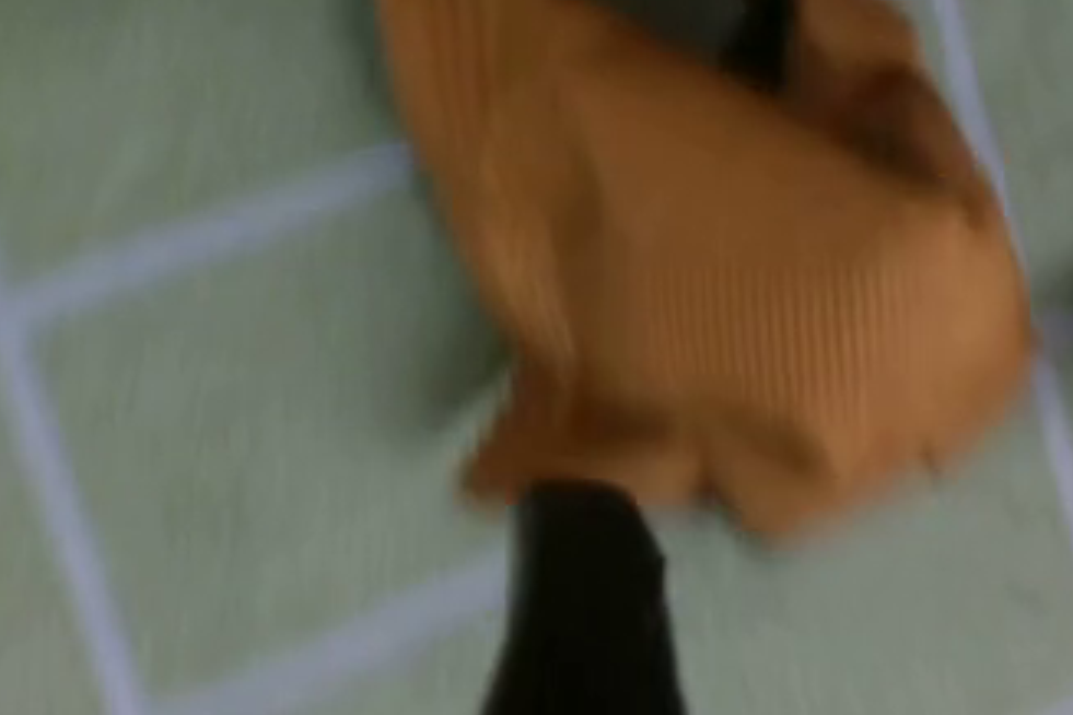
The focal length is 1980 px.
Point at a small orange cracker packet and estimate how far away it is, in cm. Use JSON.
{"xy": [749, 277], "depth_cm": 16.4}
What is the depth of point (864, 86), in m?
0.172
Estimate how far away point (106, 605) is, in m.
0.179
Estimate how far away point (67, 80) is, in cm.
17.5
